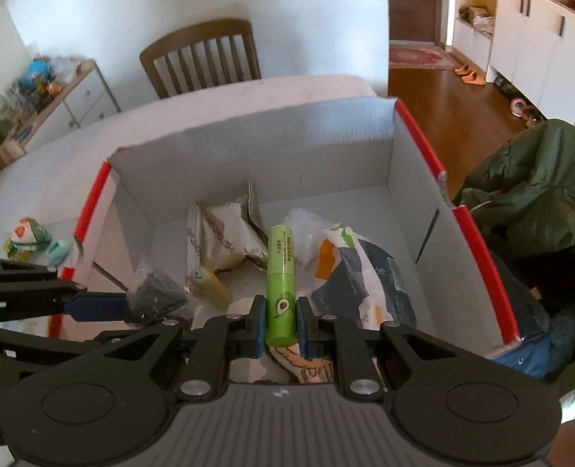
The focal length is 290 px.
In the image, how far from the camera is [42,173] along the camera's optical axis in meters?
0.477

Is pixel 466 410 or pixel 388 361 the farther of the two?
pixel 388 361

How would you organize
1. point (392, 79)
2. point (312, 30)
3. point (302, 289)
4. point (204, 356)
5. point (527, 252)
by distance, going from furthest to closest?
point (392, 79) → point (312, 30) → point (527, 252) → point (302, 289) → point (204, 356)

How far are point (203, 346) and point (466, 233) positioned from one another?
0.148 metres

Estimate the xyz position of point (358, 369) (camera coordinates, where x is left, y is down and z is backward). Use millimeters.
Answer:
(-17, 33, -63)

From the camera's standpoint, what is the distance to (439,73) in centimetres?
181.4

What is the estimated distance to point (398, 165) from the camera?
245mm

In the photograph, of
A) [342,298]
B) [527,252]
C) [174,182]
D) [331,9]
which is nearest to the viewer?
[342,298]

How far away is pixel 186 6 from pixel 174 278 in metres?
1.111

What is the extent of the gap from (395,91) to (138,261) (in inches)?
76.81

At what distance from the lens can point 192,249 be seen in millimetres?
271

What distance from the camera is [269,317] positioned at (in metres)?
0.135

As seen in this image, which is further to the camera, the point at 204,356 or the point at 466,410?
the point at 204,356

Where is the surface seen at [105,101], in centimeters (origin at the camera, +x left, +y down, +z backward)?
(83.1, -60.8, -103.1)

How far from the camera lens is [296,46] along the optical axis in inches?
39.40

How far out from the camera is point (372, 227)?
27.2cm

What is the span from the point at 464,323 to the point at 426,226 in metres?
0.080

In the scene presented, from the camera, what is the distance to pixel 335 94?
0.419m

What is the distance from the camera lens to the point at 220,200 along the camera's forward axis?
11.67 inches

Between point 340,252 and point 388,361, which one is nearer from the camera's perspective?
point 388,361

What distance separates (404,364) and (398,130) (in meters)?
0.212

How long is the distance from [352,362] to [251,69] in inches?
43.46

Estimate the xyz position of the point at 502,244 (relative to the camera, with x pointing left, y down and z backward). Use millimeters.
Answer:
(-454, 23, -486)
